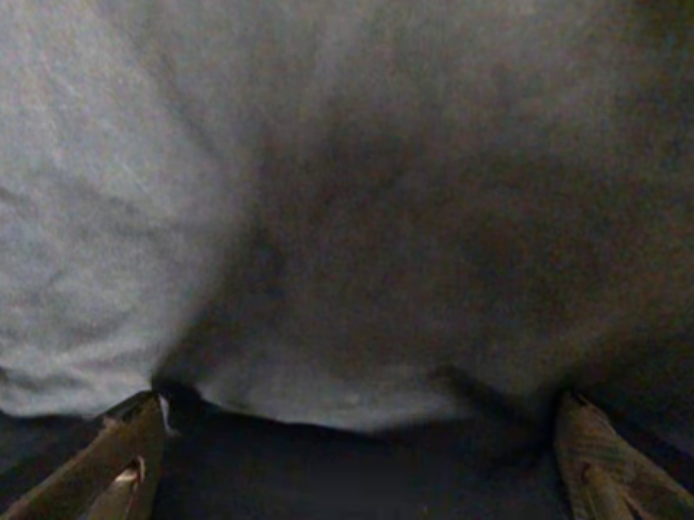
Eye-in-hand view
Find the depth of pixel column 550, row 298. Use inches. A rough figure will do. 3 in
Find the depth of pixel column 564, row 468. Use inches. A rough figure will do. 3 in
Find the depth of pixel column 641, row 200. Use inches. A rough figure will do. 3 in
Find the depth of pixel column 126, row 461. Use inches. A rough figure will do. 3 in
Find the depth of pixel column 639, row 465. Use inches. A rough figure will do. 3 in
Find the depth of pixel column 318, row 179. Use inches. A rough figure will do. 3 in
